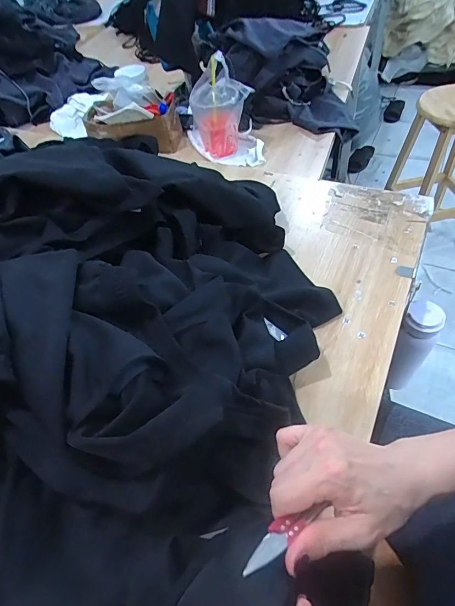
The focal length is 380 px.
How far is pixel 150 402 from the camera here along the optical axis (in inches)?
13.14

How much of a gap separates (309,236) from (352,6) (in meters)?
1.216

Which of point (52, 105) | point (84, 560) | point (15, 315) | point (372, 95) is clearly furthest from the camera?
point (372, 95)

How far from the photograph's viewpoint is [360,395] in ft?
1.648

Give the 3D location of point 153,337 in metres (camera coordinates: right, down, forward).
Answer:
(-0.076, 0.036, 0.391)

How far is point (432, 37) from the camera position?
197.2cm

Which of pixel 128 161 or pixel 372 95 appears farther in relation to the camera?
pixel 372 95

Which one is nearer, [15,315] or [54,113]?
[15,315]

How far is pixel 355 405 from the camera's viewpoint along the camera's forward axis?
1.617ft

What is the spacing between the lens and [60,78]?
46.66 inches

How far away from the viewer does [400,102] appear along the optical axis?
2.315 m

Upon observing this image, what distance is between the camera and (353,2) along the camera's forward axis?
1.405 m

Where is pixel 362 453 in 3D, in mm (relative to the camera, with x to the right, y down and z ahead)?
(102, 113, 288)

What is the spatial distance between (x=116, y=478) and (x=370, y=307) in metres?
0.428

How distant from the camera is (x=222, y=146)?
93.7 cm

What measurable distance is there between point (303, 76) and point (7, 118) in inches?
33.79

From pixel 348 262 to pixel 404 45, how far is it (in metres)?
2.177

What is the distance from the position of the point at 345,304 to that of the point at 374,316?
0.152 ft

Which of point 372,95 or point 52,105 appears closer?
point 52,105

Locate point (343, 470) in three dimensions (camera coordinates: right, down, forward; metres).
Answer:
(0.079, 0.114, 0.261)

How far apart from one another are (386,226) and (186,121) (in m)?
0.648

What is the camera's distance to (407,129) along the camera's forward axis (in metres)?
2.223

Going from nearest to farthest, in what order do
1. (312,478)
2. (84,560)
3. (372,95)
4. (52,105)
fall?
(312,478), (84,560), (52,105), (372,95)
